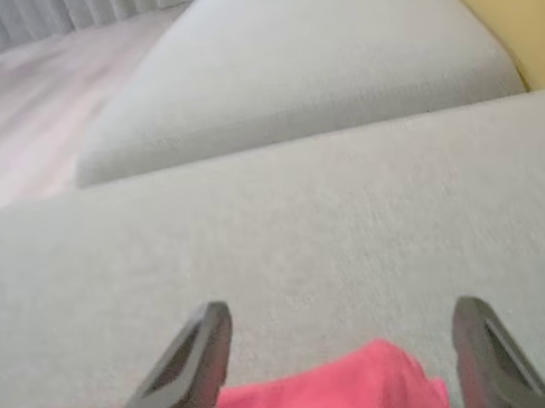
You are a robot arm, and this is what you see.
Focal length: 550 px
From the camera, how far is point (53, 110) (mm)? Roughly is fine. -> 2320 mm
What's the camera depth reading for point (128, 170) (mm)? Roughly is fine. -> 684 mm
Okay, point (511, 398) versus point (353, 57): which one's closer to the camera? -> Point (511, 398)
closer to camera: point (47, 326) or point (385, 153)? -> Point (47, 326)
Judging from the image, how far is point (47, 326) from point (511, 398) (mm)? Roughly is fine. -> 274 mm
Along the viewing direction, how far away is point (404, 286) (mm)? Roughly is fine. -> 254 mm
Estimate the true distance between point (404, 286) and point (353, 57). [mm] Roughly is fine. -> 478 mm
